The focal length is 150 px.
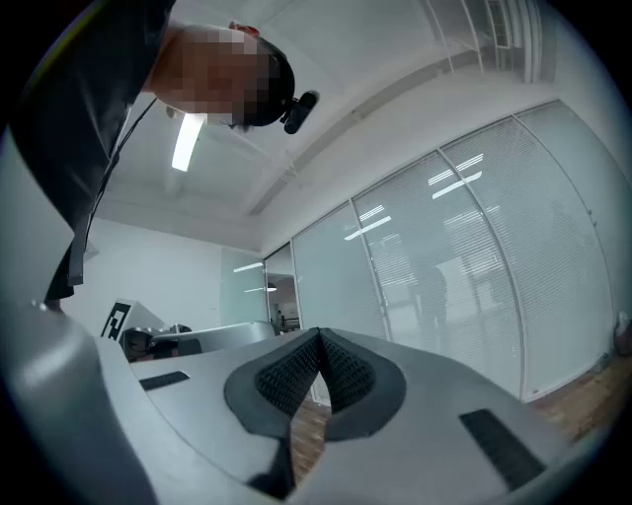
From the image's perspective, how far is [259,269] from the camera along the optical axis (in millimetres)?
2570

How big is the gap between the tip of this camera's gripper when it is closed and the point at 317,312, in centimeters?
166.0

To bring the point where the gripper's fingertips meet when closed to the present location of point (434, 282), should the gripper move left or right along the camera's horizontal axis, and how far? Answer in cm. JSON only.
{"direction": "right", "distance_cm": 89.3}

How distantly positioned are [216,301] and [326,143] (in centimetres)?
289.9

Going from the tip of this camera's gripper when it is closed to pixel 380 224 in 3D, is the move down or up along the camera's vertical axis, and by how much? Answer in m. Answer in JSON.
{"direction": "up", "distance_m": 0.337}

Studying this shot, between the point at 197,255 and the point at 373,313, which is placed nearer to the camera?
the point at 373,313

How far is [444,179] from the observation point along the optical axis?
974 mm

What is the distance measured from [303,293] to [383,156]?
1881 mm

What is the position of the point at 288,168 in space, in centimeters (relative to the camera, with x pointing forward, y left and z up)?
(211.8, 46.2, 134.8)

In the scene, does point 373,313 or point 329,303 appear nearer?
point 373,313

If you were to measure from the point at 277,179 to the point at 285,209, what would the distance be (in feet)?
1.730

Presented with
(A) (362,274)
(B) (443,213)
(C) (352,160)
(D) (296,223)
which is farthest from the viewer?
(D) (296,223)

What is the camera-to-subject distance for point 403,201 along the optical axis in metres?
1.221

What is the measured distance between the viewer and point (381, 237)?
4.333 ft

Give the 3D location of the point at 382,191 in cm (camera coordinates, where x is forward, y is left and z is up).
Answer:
(137.1, -64.8, 63.0)

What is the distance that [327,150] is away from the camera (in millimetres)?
2020

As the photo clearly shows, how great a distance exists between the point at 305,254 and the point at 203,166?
2.083m

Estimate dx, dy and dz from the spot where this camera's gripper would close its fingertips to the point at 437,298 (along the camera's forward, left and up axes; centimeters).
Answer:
(81.7, -90.9, -28.1)

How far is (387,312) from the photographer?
116.1 cm

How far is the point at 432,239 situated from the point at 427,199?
0.356 meters

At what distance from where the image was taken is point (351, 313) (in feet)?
4.520

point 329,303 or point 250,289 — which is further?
point 250,289

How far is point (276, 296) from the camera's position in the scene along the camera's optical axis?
97.79 inches

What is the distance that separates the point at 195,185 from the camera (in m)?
1.982

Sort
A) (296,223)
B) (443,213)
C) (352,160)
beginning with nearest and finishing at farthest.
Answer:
(443,213) → (352,160) → (296,223)

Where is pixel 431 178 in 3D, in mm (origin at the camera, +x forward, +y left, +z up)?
(1060, -1008, 683)

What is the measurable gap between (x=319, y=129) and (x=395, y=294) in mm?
2166
